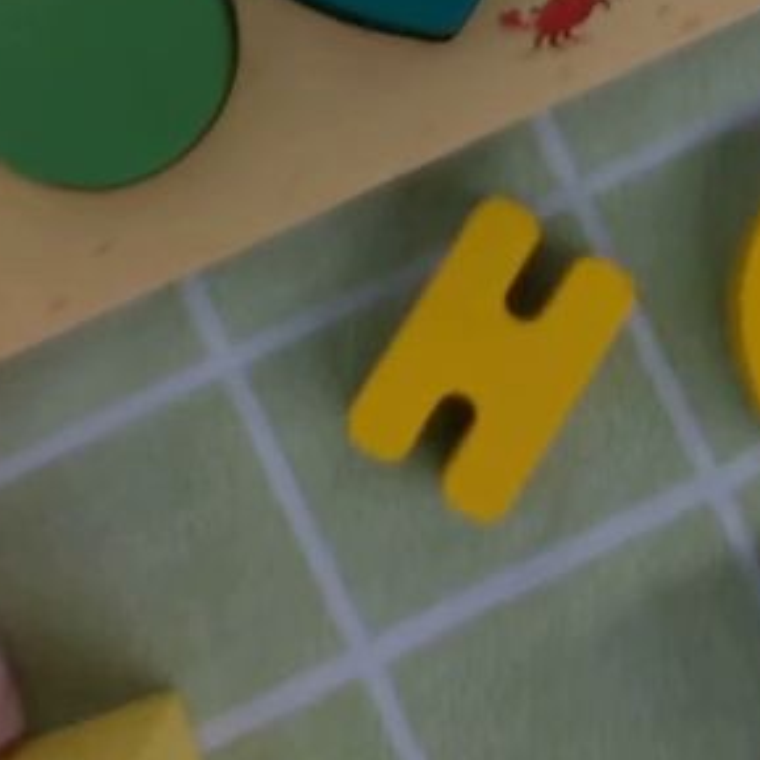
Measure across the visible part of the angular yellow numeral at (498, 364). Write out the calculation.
Physical span ≈ 2.1 cm
Edges: (413, 310), (570, 410)
Span in pixels = √((570 − 413)² + (410 − 310)²) = 186 px
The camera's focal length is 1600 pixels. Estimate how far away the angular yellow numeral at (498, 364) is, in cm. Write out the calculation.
Distance = focal length × physical span ÷ span in pixels = 1600 × 2.1 ÷ 186 = 18.1 cm
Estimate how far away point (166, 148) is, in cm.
17.9
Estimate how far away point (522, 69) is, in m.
0.187
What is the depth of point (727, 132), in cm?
19.4
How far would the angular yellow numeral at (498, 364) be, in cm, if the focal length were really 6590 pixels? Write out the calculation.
Distance = focal length × physical span ÷ span in pixels = 6590 × 2.1 ÷ 186 = 74.4 cm
